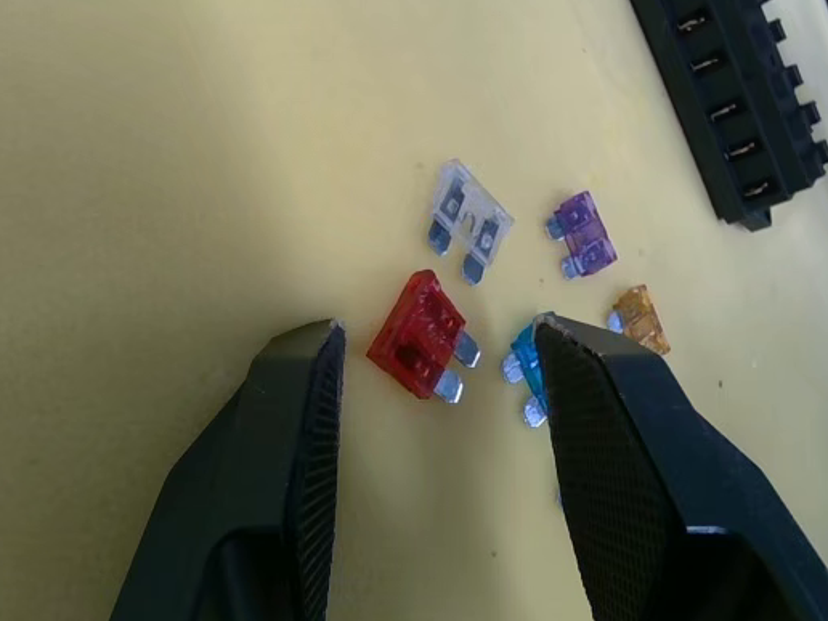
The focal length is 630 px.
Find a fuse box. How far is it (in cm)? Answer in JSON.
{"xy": [729, 79], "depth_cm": 21.4}
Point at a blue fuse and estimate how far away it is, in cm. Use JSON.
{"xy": [525, 363], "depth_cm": 12.5}
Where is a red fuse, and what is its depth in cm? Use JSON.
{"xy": [421, 336], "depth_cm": 10.6}
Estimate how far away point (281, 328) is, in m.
0.09
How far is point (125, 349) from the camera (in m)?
0.08
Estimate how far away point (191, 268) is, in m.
0.09
